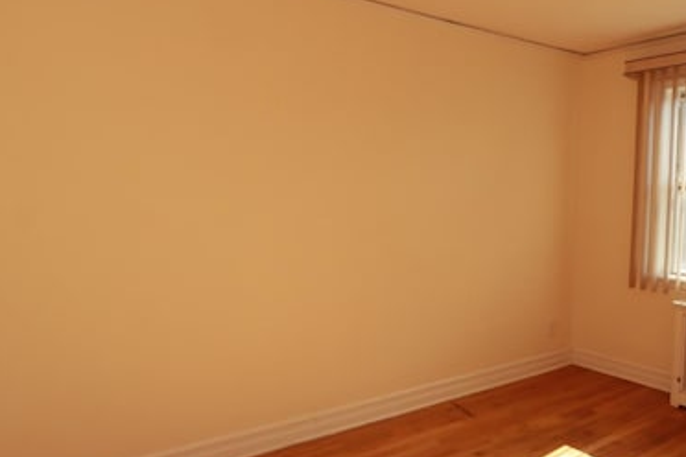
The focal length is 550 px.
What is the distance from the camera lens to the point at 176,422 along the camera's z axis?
2681 mm

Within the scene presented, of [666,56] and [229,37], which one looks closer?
[229,37]

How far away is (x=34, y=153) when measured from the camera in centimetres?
230

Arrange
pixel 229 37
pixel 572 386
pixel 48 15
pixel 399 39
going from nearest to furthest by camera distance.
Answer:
pixel 48 15, pixel 229 37, pixel 399 39, pixel 572 386

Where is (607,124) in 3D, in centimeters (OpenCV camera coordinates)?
(199, -78, 403)

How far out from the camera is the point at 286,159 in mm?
2899

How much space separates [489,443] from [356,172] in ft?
5.48

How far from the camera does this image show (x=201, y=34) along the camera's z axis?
2.63m

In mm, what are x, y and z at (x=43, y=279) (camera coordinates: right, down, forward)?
(-1220, 207, 2348)

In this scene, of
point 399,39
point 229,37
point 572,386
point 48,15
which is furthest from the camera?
point 572,386

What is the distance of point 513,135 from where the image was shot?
386 cm

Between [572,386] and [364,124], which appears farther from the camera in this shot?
[572,386]

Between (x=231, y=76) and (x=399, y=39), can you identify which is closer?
(x=231, y=76)

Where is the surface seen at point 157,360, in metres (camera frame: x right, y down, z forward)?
(-0.85, 0.61, 2.61)

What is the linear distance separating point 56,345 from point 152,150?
0.92 metres

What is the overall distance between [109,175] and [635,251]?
11.2 feet

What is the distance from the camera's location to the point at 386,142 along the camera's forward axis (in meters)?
3.25

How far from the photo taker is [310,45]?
2934 mm

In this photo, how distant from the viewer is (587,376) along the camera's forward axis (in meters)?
4.04

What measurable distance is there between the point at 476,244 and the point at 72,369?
8.14 feet

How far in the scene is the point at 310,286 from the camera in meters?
3.04

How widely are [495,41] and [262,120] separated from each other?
1.83 metres

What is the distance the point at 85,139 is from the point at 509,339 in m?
3.02
